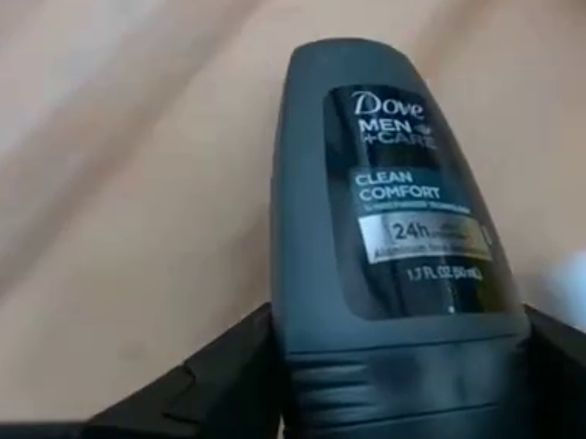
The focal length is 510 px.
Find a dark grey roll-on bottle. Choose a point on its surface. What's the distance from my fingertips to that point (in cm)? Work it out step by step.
Where the fingertips would meet: at (393, 325), depth ≈ 10.9 cm
Dark grey roll-on bottle: at (404, 326), depth ≈ 7.7 cm
Ahead = object depth - fingertip depth = 7.7 - 10.9 = -3.2 cm
Right of the fingertips ≈ -0.1 cm
Down from the fingertips ≈ -0.5 cm
Straight-line distance = sqrt(ahead^2 + right^2 + down^2) = sqrt((-3.2)^2 + (-0.1)^2 + (-0.5)^2) = 3.2 cm
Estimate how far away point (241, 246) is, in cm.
12.3
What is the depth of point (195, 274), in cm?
12.2
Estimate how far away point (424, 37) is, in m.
0.135
